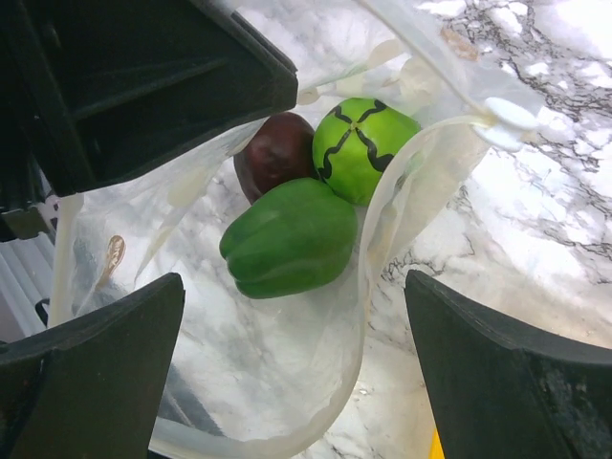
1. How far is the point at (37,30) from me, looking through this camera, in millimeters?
87 millimeters
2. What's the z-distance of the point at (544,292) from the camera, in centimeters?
26.3 centimeters
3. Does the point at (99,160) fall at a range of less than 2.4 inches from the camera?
no
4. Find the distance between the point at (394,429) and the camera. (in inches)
10.8 inches
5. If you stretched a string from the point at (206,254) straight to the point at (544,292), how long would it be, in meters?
0.286 meters
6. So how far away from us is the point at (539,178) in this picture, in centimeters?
28.0 centimeters
